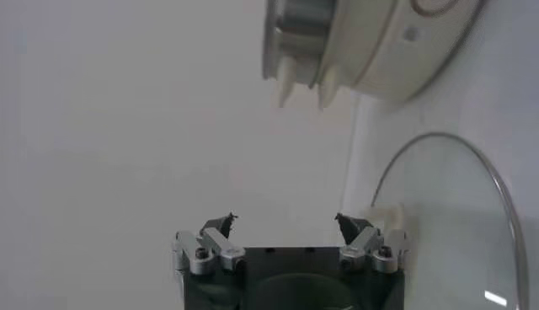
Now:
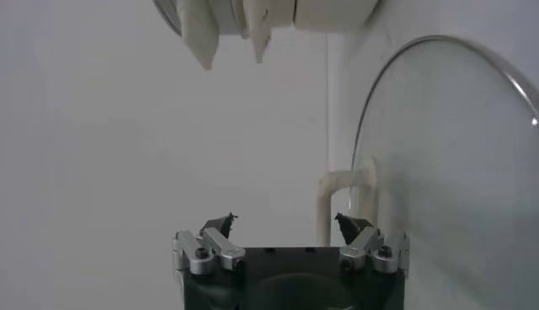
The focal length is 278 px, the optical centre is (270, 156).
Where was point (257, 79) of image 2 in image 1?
[298, 114]
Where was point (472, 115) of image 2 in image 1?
[471, 192]
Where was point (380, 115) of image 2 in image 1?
[405, 171]
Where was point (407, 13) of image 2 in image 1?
[438, 110]
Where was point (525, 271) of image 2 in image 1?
[488, 284]
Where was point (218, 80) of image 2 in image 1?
[266, 108]
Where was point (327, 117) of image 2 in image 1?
[350, 155]
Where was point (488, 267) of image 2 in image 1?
[468, 281]
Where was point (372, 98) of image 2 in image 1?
[400, 156]
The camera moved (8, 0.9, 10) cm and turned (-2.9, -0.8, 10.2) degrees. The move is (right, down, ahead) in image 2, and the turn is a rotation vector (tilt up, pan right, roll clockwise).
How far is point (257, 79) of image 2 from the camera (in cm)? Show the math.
Match in image 1: (298, 114)
Lens distortion: small
With the camera's turn undone = (298, 114) rotated by (2.9, 0.8, -10.2) degrees = (293, 95)
Shift in x = 293 - 257 = 36 px
Pixels from centre = 293 - 270 = 23 px
Depth = (focal length * move right - pixels from centre * move ahead) / shift = (278 * 8 - 23 * 10) / 36 = (2224 - 230) / 36 = 1994 / 36 = 55.4 cm
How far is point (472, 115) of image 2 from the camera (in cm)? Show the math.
Match in image 1: (471, 192)
Lens distortion: small
With the camera's turn undone = (471, 192) rotated by (2.9, 0.8, -10.2) degrees = (479, 141)
Shift in y = 141 - 115 = 26 px
Pixels from centre = 141 - 156 = -15 px
Depth = (focal length * move down - pixels from centre * move ahead) / shift = (278 * 0.9 - (-15) * 10) / 26 = (250.2 - (-150)) / 26 = 400.2 / 26 = 15.4 cm
